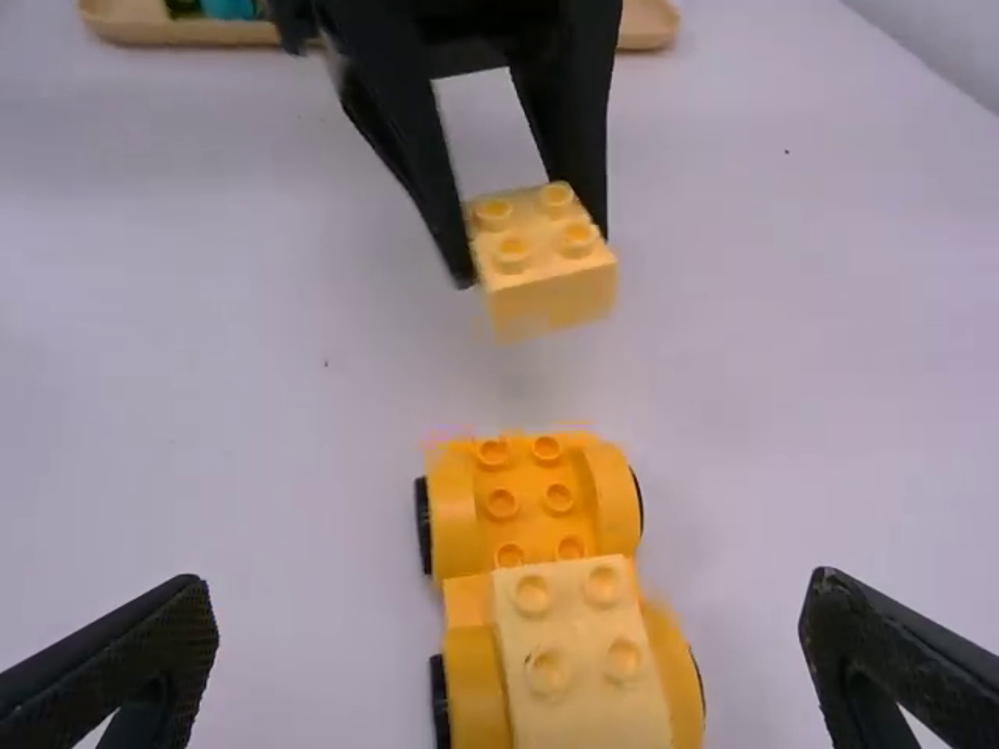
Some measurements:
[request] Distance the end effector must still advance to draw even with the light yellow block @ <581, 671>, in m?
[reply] ~0.017 m
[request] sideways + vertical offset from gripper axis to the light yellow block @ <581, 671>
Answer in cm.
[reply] right by 1.6 cm / down by 3.7 cm
